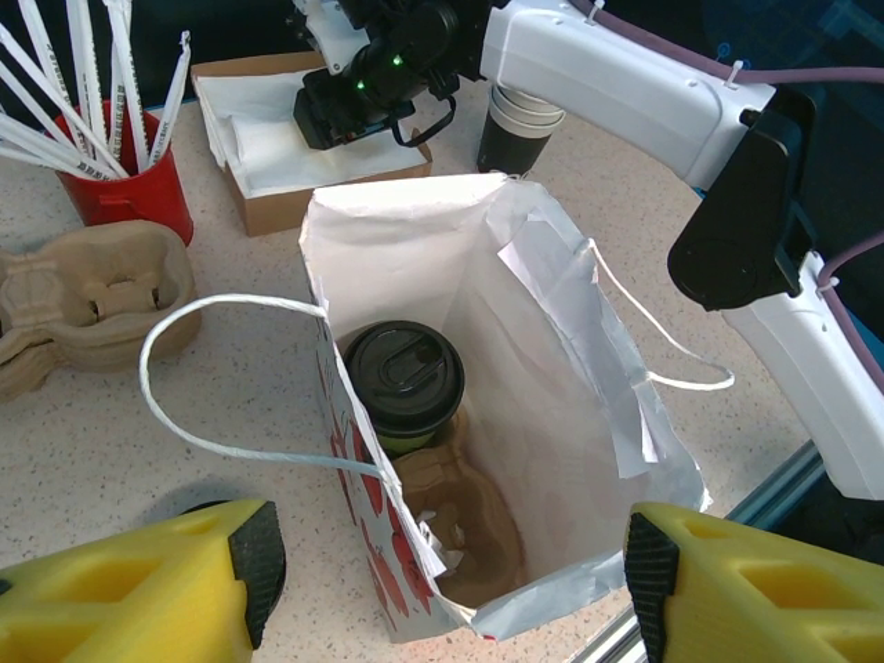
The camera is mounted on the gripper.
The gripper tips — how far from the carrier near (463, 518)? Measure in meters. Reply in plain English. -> The Euclidean distance from the gripper fingertips to the carrier near (463, 518) is 0.359 m.
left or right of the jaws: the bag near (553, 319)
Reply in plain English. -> In the photo, the bag near (553, 319) is found to the right of the gripper.
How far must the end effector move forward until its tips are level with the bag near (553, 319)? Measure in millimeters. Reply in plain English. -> The bag near (553, 319) lies ahead of the gripper tips, along the gripper axis, by 218 mm.
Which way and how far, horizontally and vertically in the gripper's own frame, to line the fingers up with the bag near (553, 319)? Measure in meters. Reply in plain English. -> To line the gripper up with the bag near (553, 319) in its own frame, it should move 0.060 m right and 0.065 m down.
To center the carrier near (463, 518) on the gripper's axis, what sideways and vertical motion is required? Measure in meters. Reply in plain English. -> Aligning the claw with the carrier near (463, 518) in the gripper frame takes 0.011 m right and 0.259 m down.
